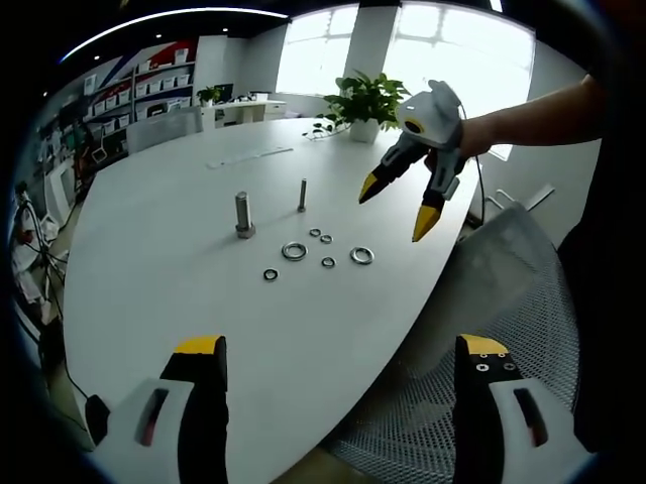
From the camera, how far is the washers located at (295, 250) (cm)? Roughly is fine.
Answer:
30 cm
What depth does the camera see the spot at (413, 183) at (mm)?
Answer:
600 mm
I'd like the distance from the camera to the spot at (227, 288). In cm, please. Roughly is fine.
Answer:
23 cm
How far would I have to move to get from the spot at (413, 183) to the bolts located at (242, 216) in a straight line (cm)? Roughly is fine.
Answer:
51 cm
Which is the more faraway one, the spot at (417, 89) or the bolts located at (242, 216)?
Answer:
the spot at (417, 89)
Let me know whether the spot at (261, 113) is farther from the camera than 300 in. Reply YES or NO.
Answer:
NO
